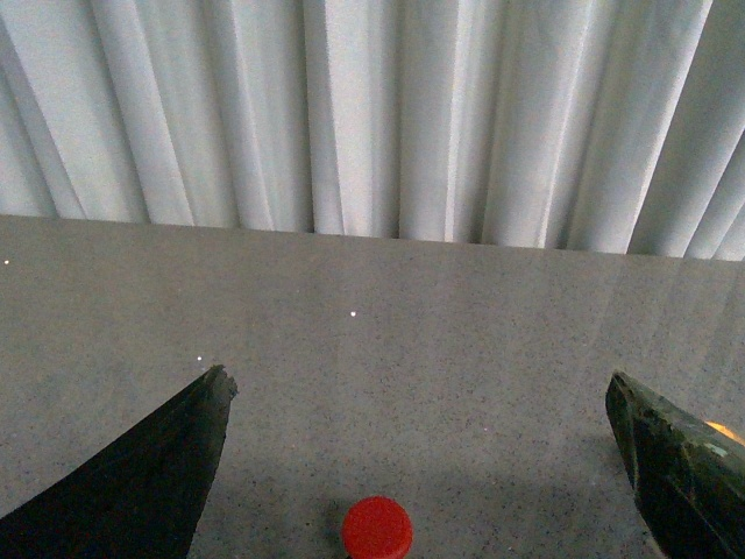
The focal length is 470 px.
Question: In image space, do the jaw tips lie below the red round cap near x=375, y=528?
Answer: no

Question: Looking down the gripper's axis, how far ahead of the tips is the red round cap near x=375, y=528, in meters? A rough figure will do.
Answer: 0.07 m

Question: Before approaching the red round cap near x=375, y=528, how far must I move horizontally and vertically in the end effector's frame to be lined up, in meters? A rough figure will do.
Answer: left by 0.01 m, then down by 0.16 m

